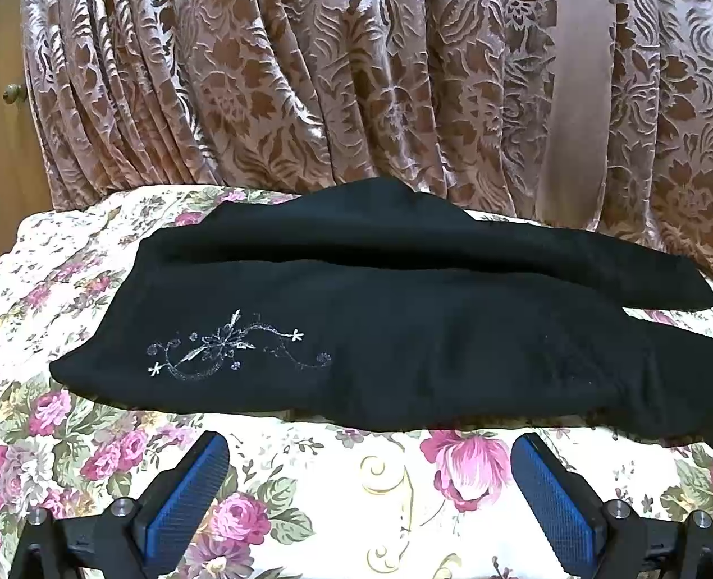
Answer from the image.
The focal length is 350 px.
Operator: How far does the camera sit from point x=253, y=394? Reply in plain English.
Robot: About 217 mm.
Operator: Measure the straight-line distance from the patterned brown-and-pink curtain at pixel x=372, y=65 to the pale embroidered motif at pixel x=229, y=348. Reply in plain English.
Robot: 416 mm or so.
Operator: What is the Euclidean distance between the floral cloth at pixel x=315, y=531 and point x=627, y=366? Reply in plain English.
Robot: Roughly 287 mm.
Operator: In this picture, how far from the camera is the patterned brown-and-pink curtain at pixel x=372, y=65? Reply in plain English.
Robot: It's 414 mm away.
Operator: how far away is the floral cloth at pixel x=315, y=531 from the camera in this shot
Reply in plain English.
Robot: Roughly 147 mm from the viewpoint.
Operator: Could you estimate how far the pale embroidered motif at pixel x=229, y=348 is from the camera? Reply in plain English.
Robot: About 252 mm from the camera.
